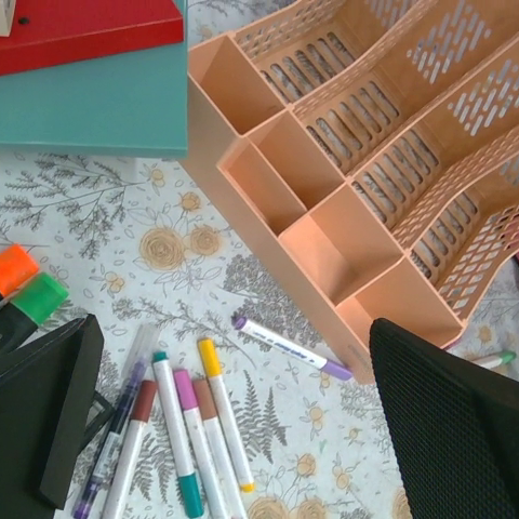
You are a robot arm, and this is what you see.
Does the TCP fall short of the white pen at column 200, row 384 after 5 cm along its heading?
yes
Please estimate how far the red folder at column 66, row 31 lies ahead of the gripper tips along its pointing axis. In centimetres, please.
25.1
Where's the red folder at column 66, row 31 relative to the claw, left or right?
left
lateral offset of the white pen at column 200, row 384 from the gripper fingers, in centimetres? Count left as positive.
+2.9
